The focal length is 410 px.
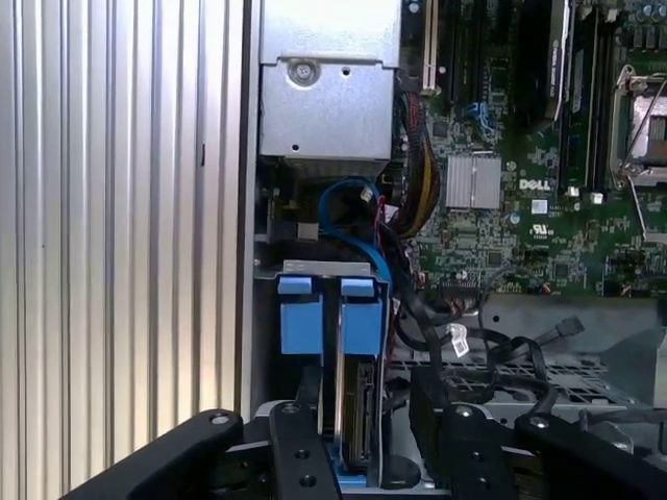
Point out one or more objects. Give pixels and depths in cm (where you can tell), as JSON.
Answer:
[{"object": "silver power supply box", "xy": [328, 104], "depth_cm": 19.6}, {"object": "motherboard", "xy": [521, 208], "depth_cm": 34.3}, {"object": "blue cable", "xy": [325, 211]}, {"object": "disk", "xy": [356, 418], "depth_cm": 21.9}]

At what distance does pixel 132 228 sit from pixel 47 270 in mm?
88

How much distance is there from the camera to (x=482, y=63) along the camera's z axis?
0.333 metres

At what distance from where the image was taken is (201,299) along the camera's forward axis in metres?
0.370

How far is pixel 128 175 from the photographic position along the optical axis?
0.361 meters

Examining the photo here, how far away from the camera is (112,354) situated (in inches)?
14.77

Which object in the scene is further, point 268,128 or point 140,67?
point 140,67

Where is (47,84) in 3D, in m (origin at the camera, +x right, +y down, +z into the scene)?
(-0.251, -0.149, 0.356)

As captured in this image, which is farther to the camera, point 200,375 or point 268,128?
point 200,375

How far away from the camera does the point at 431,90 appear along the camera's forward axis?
32.6cm

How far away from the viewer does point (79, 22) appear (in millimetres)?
353

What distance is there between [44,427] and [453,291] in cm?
39.3

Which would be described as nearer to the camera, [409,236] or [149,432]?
[409,236]

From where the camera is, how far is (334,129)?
0.197 meters

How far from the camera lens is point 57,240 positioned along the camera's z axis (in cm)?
36.5

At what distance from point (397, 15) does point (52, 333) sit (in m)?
0.386

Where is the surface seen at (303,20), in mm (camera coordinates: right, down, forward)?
(-14, -111, 192)

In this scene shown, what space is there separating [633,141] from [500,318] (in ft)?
0.596
